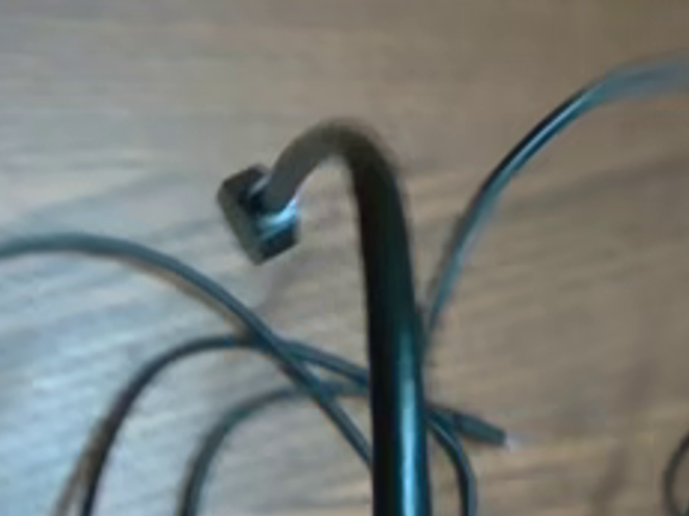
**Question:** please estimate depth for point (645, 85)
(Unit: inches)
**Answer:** 18.3 in

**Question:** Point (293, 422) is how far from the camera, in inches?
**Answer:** 13.3 in

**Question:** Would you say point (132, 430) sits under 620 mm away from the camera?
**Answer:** Yep

